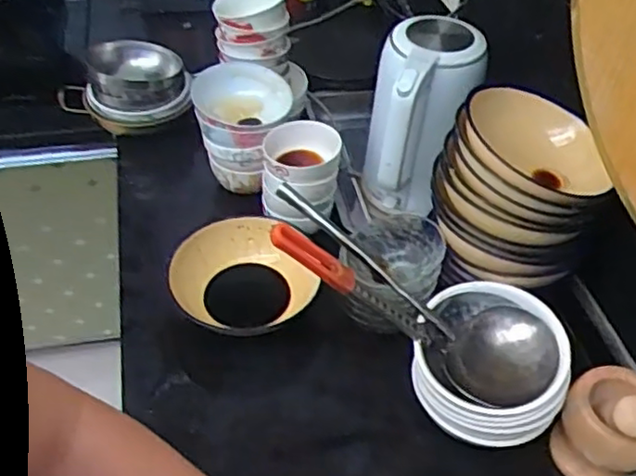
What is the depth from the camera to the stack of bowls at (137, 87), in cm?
110.0
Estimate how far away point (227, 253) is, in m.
0.844
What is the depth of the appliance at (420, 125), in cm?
94.7
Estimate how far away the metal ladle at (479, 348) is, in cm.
75.6
